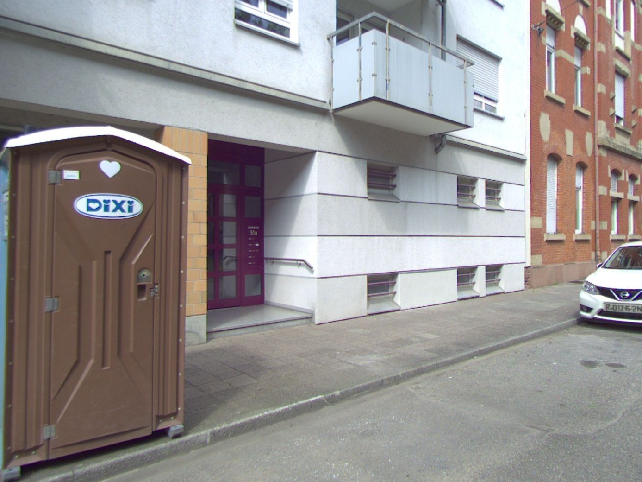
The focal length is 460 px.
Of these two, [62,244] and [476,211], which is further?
[476,211]

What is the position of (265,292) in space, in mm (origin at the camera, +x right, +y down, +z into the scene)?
(-1052, 949, 8825)

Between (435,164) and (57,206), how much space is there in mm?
8150

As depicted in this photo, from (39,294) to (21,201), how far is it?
57 cm

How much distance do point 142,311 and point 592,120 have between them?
52.1 feet

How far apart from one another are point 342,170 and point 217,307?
10.5 ft

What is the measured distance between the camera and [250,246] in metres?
8.64

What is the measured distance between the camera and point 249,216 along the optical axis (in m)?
9.36

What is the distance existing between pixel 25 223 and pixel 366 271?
20.3 ft

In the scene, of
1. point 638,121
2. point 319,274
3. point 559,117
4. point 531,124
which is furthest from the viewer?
point 638,121

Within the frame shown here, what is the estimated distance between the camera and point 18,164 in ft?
9.36

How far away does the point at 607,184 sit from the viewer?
636 inches

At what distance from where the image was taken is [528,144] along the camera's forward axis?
41.6 ft

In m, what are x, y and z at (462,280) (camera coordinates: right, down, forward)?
(3.35, 0.90, 10.88)

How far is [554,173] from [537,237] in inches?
99.6

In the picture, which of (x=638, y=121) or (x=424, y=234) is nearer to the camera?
(x=424, y=234)

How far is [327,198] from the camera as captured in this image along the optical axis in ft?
25.7

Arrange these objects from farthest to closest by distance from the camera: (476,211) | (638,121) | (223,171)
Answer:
(638,121) > (476,211) > (223,171)

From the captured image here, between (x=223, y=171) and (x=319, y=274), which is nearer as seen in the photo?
(x=319, y=274)

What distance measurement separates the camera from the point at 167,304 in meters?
5.98

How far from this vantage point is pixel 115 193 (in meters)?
3.17

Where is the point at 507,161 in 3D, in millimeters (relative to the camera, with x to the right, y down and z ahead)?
(4886, -1989, 11942)

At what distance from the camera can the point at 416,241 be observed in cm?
943
